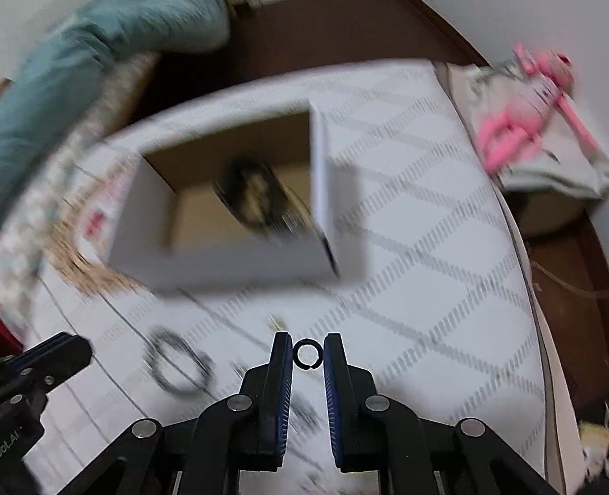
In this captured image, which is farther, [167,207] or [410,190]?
[167,207]

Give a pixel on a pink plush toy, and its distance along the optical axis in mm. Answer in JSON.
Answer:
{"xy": [532, 122], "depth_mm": 512}

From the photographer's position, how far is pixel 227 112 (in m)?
0.361

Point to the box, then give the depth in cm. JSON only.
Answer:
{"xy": [219, 268], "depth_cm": 21.9}

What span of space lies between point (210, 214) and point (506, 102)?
2.297ft

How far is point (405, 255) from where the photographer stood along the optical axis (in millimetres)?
228

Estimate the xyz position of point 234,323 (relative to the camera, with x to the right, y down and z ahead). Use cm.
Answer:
(-5.5, 5.9, 23.6)

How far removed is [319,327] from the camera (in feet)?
0.720

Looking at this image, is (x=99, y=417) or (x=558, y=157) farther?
(x=558, y=157)

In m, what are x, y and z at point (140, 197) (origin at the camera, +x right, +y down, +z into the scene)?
(-0.152, -0.048, 0.257)

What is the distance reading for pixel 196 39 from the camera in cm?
84.8

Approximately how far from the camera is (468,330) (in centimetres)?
19.2

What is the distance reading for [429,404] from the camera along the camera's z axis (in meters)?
0.177

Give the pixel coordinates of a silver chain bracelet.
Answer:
(178, 364)

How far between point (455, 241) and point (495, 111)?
57.1cm

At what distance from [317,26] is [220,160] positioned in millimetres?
1466

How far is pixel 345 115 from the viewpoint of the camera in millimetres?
309

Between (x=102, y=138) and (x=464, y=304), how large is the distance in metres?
0.675

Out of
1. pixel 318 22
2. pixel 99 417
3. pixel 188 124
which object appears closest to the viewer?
pixel 99 417

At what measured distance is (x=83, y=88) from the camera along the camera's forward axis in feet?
1.515
